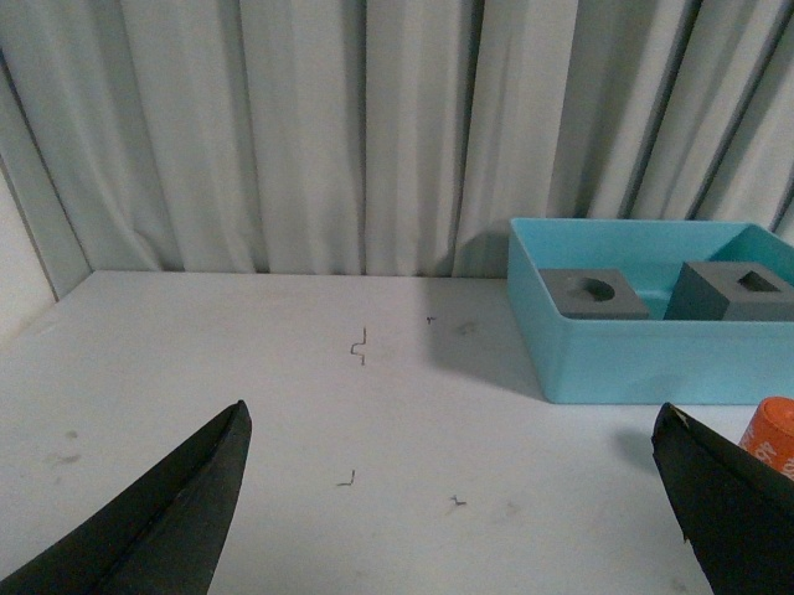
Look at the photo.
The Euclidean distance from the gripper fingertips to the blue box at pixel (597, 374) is 40 cm.
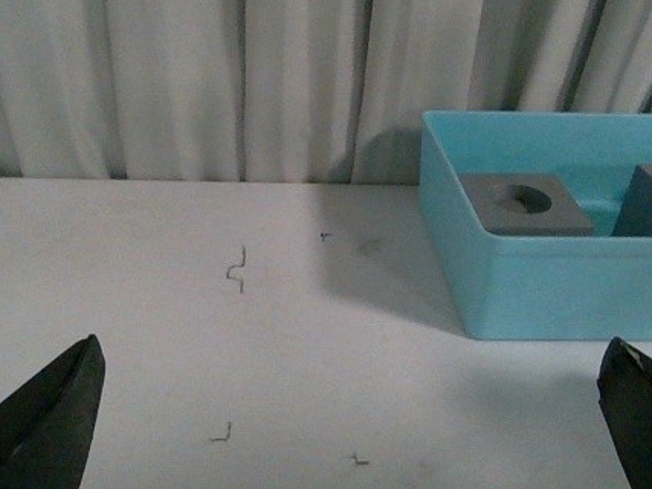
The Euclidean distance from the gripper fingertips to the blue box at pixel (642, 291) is 43 cm.
